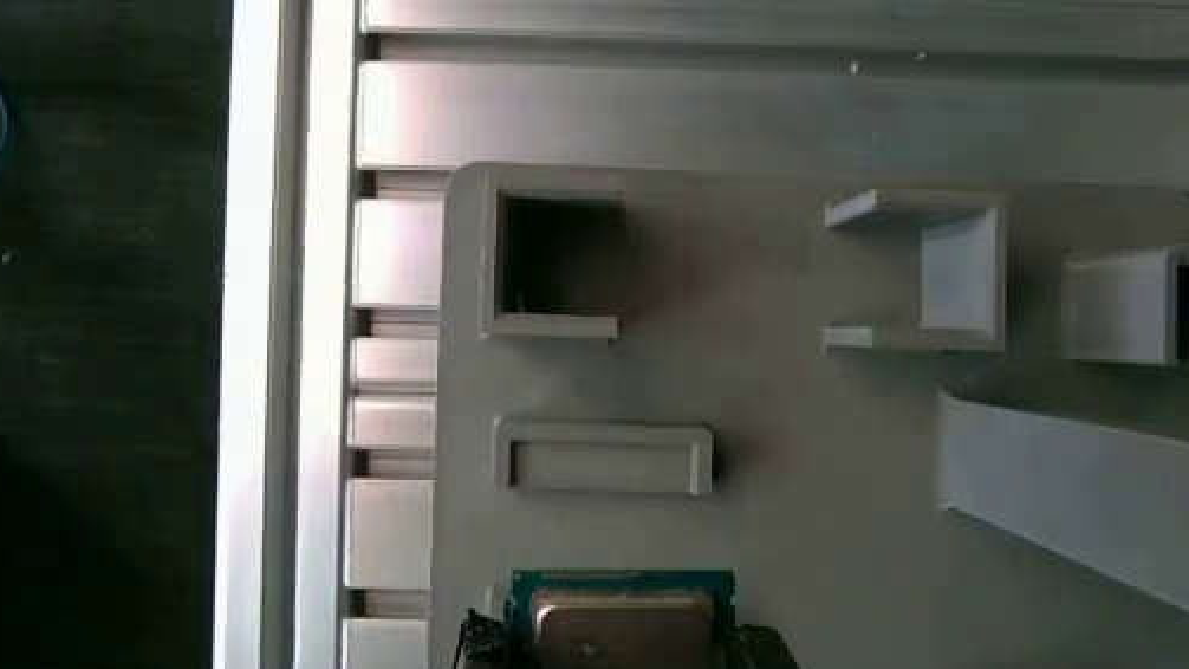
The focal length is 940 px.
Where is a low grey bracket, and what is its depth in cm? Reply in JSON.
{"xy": [1175, 306], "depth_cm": 22.6}
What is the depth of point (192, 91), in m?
1.119
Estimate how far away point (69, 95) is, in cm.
111.7
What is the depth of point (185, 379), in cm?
110.7
